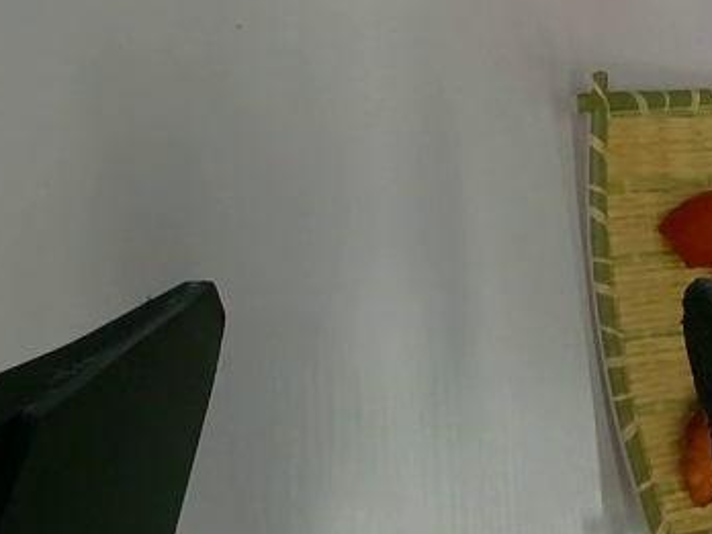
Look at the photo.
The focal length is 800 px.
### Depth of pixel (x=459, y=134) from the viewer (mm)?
roughly 369 mm

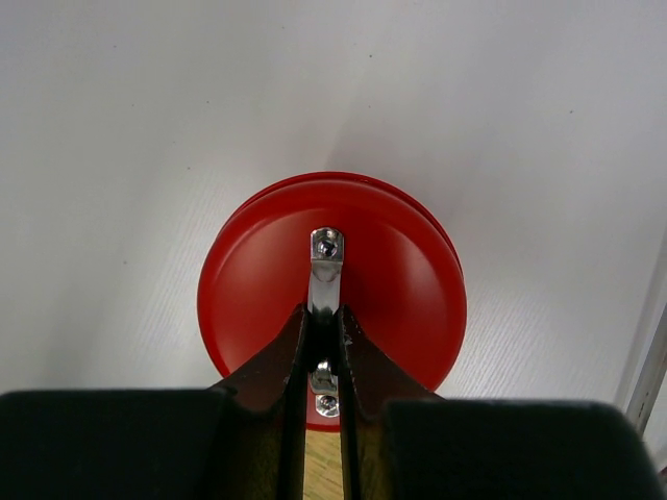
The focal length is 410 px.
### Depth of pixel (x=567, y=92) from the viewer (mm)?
roughly 294 mm

